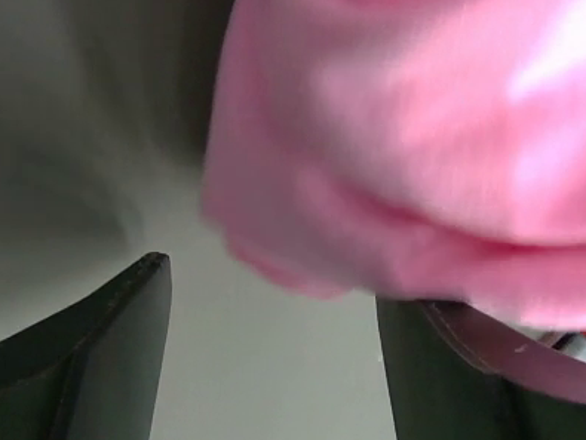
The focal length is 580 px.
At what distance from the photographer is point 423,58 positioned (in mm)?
94

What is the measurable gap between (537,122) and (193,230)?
9.6cm

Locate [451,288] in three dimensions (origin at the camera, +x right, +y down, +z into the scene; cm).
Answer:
(3.0, 1.3, 11.3)

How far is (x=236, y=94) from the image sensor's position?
119mm

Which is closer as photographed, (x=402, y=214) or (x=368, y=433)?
(x=402, y=214)

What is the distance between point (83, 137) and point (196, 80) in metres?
0.030

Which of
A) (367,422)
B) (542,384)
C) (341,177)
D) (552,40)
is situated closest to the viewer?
(542,384)

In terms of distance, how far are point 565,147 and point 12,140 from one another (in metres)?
0.105

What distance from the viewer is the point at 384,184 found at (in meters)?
0.107

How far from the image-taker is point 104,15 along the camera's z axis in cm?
11.2

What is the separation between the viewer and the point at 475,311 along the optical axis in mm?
104

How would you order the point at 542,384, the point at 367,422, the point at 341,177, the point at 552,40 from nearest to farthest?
the point at 542,384 < the point at 552,40 < the point at 341,177 < the point at 367,422

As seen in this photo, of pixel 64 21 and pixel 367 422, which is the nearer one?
pixel 64 21

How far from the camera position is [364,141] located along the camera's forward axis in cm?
10.3

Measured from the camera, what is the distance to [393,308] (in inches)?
4.96

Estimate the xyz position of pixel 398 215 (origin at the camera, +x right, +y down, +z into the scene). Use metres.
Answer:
(0.020, -0.001, 0.113)

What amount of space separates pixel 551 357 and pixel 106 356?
0.067m

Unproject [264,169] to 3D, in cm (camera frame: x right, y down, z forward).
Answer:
(-0.6, -1.1, 12.1)

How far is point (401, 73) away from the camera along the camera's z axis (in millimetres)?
96

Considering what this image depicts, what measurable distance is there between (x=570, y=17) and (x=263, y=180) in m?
0.063

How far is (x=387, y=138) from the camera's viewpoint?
10.1cm

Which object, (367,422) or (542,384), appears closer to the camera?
(542,384)
